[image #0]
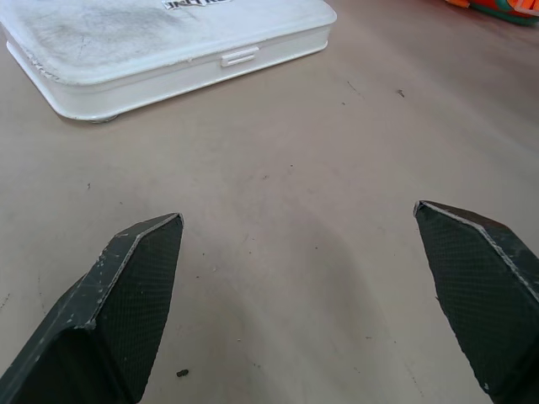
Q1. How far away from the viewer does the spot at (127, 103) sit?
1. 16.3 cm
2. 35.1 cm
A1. 1.

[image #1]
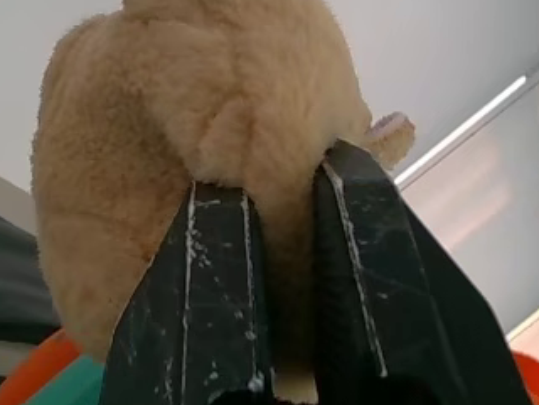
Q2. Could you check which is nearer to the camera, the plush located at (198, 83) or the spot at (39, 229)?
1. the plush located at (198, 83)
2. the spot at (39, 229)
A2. 1.

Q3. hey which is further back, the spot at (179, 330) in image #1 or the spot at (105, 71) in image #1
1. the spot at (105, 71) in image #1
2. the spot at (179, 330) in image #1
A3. 1.

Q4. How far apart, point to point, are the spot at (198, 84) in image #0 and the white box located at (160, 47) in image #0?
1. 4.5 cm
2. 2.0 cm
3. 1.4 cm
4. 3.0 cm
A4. 4.

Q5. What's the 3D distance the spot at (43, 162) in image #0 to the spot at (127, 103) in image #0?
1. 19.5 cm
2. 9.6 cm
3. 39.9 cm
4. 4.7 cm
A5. 4.

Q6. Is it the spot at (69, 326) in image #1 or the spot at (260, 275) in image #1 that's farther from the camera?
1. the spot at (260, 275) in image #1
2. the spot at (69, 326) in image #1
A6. 2.

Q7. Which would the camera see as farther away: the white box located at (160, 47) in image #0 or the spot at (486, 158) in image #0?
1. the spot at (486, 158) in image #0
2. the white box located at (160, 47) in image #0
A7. 1.

